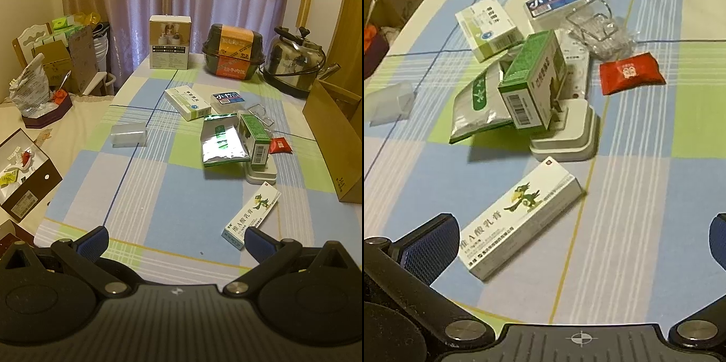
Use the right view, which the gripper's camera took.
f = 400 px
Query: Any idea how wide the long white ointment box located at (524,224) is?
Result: 4.7 cm
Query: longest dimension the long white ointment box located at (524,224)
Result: 12.4 cm
